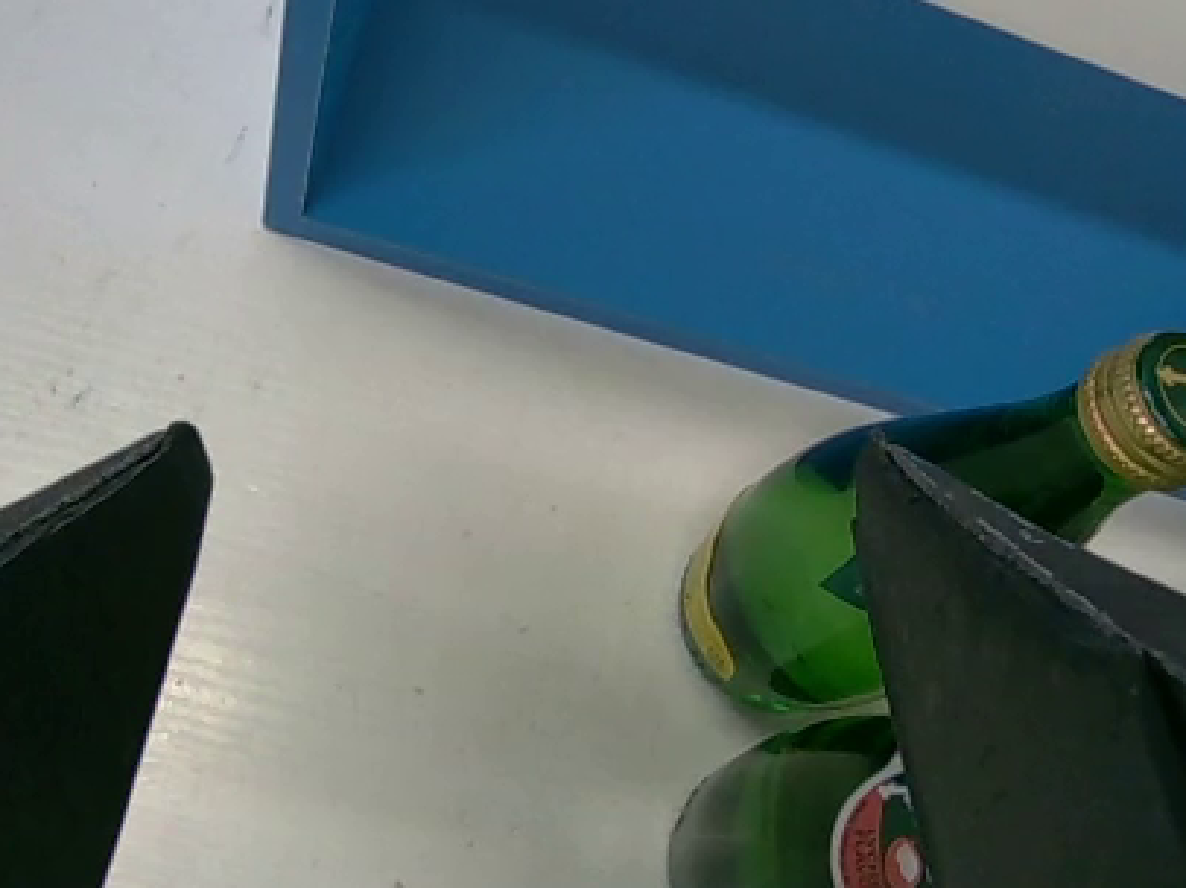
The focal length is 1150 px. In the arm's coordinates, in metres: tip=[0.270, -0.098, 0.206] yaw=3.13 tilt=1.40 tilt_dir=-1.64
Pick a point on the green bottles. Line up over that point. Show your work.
Green bottles: pixel (790, 571)
Where the gripper would land: (322, 719)
Error right in the image ≈ 0.102 m
Error up in the image ≈ 0.030 m
Image right, in the arm's axes = (cos(yaw), sin(yaw)) = (cos(3.13), sin(3.13)) = (-1.000, 0.012)
Image up, in the arm's axes = (-sin(yaw), cos(yaw)) = (-0.012, -1.000)
Move = error right × image right + error up × image up = 0.102 × (-1.000, 0.012) + 0.030 × (-0.012, -1.000) = (-0.102, -0.029) m
Target = tip + move = (0.270, -0.098) + (-0.102, -0.029) = (0.168, -0.127) m
Distance to move = √((-0.102)² + (-0.029)²) = 0.106 m
Lined up already (within 0.02 m)? 0.106 ≥ 0.02, so no
